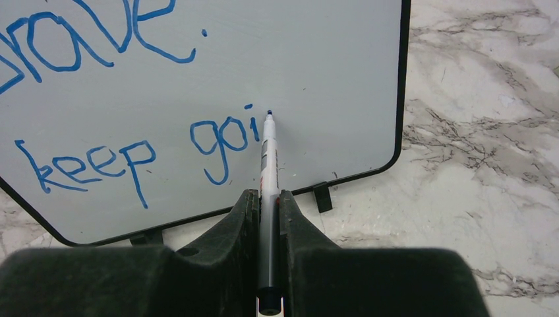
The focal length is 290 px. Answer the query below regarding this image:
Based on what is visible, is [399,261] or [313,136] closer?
[399,261]

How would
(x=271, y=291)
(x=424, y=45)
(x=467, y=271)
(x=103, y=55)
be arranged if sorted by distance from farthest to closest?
(x=424, y=45) → (x=103, y=55) → (x=271, y=291) → (x=467, y=271)

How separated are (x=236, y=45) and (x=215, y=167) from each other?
9.3 centimetres

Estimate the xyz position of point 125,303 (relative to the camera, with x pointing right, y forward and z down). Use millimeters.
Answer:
(-17, 31, 15)

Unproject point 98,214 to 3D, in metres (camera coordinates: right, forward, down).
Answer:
(-0.147, 0.230, 0.044)

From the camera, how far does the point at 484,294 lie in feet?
0.805

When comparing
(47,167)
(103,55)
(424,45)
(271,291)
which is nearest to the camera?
(271,291)

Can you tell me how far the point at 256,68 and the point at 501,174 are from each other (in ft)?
0.854

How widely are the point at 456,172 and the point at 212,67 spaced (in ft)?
0.812

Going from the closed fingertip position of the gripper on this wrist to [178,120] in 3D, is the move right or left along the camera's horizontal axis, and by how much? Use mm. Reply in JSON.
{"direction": "left", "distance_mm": 64}

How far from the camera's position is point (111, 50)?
16.4cm

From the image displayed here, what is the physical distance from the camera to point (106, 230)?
0.241 m

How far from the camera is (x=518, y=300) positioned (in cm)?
24.3

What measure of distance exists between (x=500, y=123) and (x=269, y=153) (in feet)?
0.880

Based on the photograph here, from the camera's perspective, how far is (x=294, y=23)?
17.2 cm

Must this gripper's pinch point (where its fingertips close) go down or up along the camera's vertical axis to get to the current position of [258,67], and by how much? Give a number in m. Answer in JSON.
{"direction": "up", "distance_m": 0.078}

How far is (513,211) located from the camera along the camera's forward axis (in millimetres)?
266

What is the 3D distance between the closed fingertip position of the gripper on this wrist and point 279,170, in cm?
8.8

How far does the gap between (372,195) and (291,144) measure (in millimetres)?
106

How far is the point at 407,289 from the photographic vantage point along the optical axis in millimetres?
31

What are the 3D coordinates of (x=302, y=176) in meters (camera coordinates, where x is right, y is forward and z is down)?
(0.018, 0.244, 0.014)

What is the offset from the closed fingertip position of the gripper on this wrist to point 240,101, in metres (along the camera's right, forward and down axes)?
(-0.022, 0.046, -0.059)

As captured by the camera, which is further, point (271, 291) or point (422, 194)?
point (422, 194)

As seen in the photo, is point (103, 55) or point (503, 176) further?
point (503, 176)

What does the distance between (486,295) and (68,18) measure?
1.180 feet

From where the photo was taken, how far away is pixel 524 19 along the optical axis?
33.4 centimetres

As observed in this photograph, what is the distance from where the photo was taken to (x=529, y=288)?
245 millimetres
